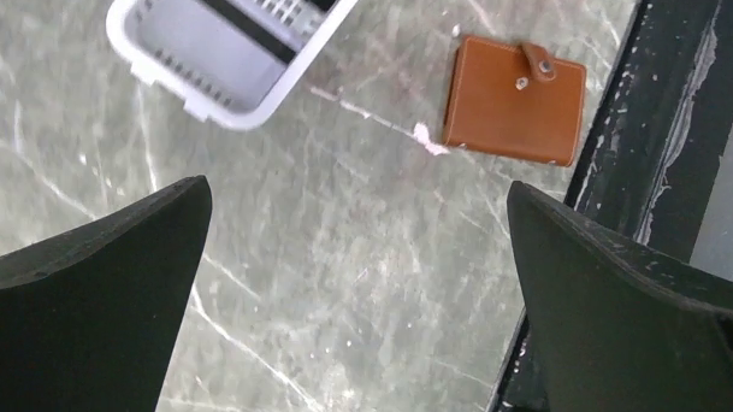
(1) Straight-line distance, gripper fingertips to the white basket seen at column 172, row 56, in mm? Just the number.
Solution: 218
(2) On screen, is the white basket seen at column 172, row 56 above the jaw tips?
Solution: yes
